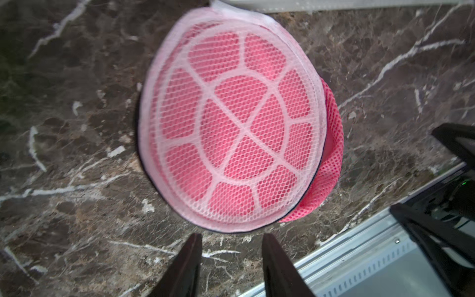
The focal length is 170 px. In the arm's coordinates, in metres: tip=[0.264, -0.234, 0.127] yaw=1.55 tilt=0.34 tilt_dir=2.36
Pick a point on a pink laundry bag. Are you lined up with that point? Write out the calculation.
Pink laundry bag: at (241, 129)
Where the gripper would land: (219, 199)
Offset right in the picture ≈ 0.023 m
Offset up in the picture ≈ 0.053 m
Picture right, in the arm's axes = (cos(yaw), sin(yaw)) = (cos(1.55), sin(1.55)) = (0.021, 1.000)
Picture up, in the arm's axes = (-sin(yaw), cos(yaw)) = (-1.000, 0.021)
Move = offset right · picture right + offset up · picture up = 0.023 · (0.021, 1.000) + 0.053 · (-1.000, 0.021) = (-0.053, 0.024) m
New position = tip + move = (0.264, -0.234) + (-0.053, 0.024) = (0.211, -0.210) m
Length of the move = √((-0.053)² + 0.024²) = 0.058 m
Lined up (within 0.02 m)? 0.058 ≥ 0.02, so no
